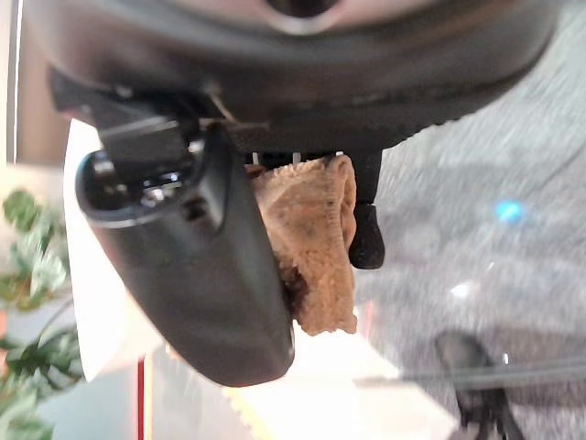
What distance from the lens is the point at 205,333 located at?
2.87 inches

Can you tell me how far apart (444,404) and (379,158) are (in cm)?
56.4

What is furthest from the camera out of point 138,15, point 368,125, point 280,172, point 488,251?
point 488,251

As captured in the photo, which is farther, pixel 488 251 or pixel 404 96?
pixel 488 251

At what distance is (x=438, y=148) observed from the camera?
481 mm

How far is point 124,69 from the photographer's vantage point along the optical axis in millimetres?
47

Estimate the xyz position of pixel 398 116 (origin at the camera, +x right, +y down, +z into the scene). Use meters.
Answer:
(0.022, -0.023, 0.057)

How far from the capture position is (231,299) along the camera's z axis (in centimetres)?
6.9

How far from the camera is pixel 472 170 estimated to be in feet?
1.453

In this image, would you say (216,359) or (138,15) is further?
(216,359)

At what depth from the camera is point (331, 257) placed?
0.264ft

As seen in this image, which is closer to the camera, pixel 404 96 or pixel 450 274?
pixel 404 96

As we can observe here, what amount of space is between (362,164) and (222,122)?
68 mm

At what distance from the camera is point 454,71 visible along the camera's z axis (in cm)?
4.8

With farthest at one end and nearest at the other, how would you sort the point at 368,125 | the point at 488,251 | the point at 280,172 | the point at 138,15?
the point at 488,251 > the point at 280,172 > the point at 368,125 > the point at 138,15

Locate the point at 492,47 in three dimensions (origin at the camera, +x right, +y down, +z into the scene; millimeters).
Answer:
(33, -30, 45)

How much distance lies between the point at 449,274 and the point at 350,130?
473 millimetres

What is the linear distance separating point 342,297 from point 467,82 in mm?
59

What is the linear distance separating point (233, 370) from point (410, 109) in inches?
3.24

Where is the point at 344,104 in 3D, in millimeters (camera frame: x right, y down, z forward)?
(10, -24, 53)

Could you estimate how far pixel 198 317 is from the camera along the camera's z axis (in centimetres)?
6.9

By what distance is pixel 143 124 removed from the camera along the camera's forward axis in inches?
2.03

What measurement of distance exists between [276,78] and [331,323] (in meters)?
0.067
